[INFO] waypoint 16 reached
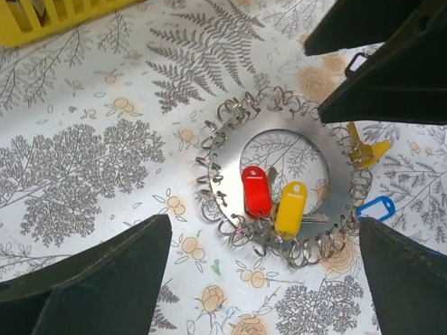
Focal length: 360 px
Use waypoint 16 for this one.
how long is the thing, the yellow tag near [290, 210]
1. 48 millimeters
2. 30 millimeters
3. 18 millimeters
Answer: 1
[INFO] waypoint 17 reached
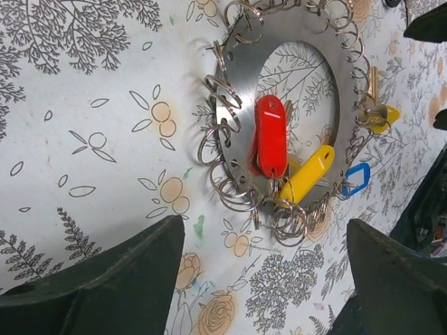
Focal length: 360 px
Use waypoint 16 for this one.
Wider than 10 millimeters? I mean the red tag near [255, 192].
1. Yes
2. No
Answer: 1
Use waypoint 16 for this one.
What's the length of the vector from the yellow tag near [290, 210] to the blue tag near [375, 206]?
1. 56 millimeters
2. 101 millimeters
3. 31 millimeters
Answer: 2
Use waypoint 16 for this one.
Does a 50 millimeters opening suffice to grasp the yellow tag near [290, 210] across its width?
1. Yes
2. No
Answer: 1
